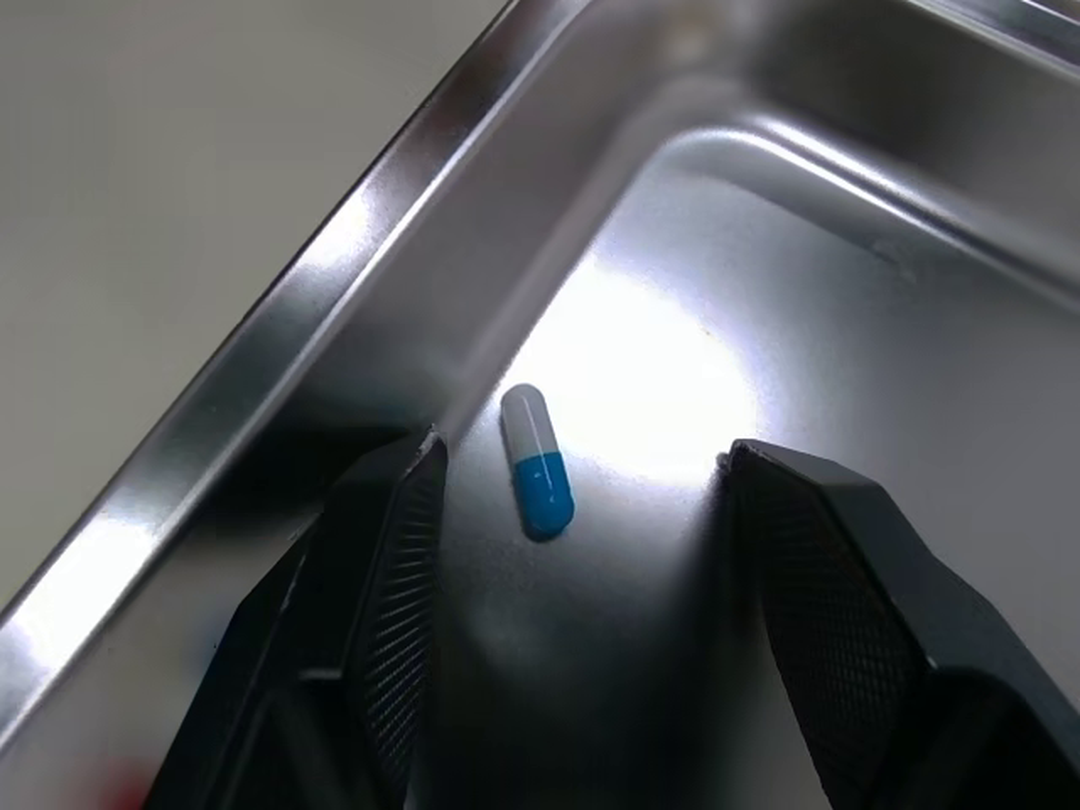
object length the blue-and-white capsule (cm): 2.4
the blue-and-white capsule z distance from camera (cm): 9.7
